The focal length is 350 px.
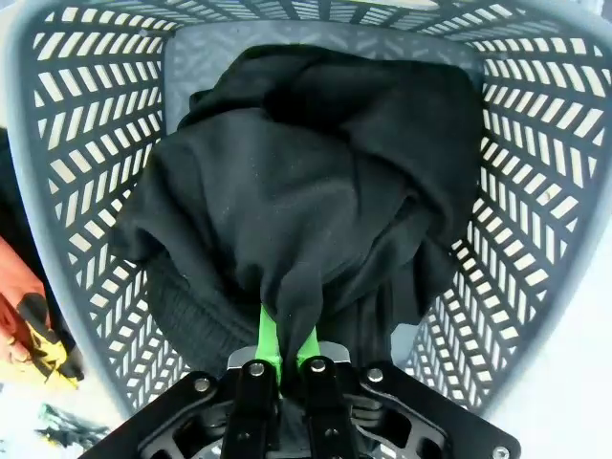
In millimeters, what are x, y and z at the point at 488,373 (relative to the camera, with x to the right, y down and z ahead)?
(104, 77, 168)

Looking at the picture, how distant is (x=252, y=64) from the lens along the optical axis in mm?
168

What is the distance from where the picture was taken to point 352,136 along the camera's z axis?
0.506ft

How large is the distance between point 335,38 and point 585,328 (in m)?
0.422

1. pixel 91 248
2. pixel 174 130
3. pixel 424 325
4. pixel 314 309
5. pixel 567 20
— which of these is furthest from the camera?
pixel 424 325

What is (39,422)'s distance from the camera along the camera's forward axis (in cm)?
68.8

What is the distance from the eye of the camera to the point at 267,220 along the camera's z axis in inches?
5.19

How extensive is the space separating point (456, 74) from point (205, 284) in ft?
0.569

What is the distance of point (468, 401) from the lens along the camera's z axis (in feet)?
0.603

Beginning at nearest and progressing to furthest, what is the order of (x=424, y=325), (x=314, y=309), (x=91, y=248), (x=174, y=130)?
(x=314, y=309) → (x=91, y=248) → (x=174, y=130) → (x=424, y=325)

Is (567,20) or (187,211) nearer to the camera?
(567,20)

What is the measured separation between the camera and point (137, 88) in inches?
6.52

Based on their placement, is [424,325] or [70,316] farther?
[424,325]

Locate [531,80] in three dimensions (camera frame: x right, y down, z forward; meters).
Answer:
(0.111, -0.077, 0.132)

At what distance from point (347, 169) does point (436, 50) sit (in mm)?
114

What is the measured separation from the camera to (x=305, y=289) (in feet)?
0.412

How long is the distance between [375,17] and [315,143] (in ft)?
0.259

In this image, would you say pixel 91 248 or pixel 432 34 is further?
pixel 432 34

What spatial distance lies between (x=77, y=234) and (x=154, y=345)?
11.2 centimetres

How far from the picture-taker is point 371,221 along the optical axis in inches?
5.38

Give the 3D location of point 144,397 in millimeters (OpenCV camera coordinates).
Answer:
(-109, 109, 203)

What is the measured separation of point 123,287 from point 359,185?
5.50 inches

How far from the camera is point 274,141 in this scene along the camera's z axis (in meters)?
0.135
